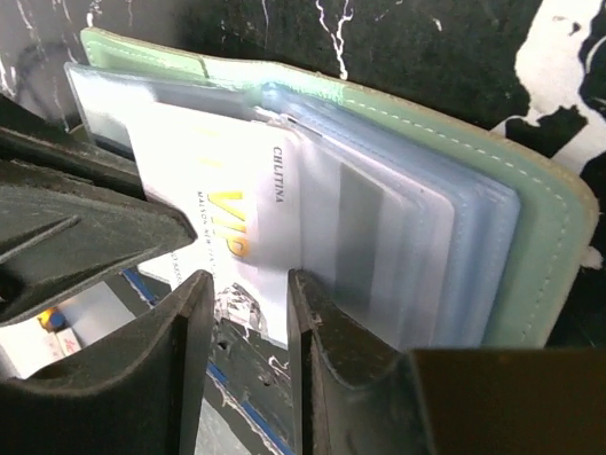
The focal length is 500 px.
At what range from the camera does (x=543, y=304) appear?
0.313 ft

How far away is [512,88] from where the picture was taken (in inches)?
3.48

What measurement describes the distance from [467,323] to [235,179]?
0.07 meters

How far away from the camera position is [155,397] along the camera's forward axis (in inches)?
2.84

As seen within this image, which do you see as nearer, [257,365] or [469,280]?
[469,280]

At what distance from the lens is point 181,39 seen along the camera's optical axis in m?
0.15

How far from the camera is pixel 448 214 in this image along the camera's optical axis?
95mm

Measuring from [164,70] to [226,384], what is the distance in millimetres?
205

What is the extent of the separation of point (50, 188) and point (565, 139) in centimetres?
13.0

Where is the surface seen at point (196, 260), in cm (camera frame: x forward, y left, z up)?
(16.4, 3.6, -1.1)

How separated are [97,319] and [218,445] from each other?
0.22 metres

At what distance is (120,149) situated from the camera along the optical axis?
161 mm

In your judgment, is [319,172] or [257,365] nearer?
[319,172]

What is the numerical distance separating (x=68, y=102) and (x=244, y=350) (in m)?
0.16

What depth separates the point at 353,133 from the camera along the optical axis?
0.11m

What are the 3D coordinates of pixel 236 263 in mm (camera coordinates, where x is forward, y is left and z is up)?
(156, 21, -11)

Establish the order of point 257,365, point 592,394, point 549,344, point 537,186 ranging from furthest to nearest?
point 257,365
point 549,344
point 537,186
point 592,394

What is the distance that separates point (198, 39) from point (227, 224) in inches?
2.22

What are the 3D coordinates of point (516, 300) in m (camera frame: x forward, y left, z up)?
(0.099, -0.041, -0.014)

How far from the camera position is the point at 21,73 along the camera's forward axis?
0.30m

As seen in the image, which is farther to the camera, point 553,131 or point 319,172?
point 319,172

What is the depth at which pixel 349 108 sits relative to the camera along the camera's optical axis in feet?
0.37

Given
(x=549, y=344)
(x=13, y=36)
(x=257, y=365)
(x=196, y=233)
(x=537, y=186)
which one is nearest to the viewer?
(x=537, y=186)
